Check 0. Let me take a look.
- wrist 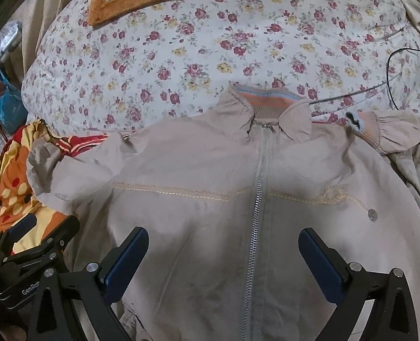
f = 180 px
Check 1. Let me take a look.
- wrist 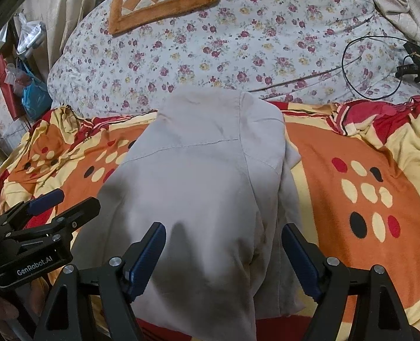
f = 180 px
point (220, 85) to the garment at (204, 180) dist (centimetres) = 35.3
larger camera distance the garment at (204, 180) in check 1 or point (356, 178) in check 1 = point (356, 178) in check 1
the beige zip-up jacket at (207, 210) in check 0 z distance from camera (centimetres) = 18.4
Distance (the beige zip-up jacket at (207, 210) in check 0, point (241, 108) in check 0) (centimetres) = 18.3
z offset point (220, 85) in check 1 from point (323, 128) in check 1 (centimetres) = 10.4
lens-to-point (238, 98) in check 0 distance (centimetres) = 28.1
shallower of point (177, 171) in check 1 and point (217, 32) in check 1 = point (177, 171) in check 1
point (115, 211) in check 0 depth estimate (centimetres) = 18.4
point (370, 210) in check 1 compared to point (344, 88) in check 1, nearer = point (370, 210) in check 1
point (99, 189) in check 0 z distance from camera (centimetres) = 21.7
